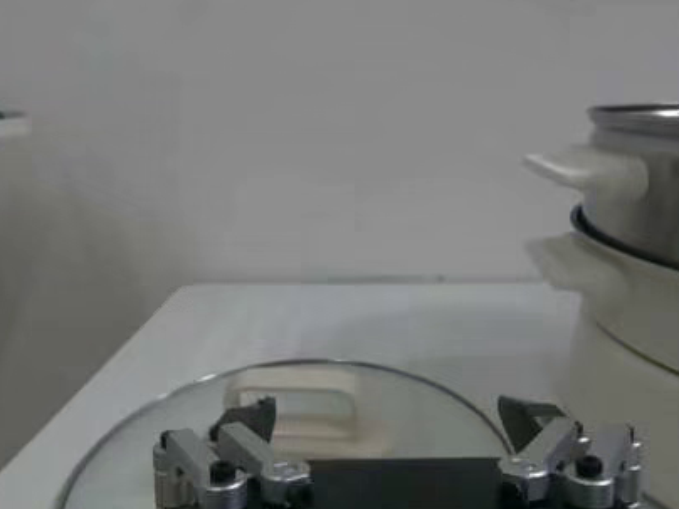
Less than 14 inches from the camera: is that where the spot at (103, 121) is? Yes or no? No.
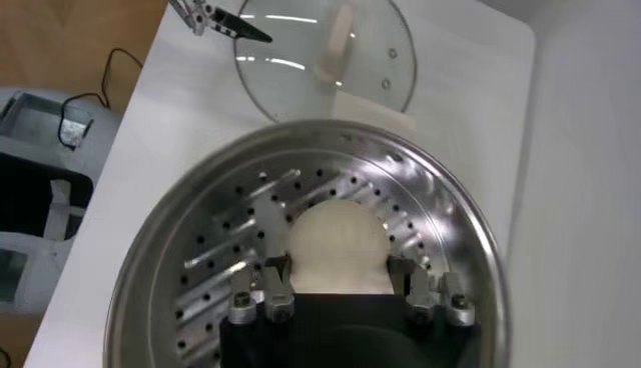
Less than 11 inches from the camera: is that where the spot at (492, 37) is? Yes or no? No.
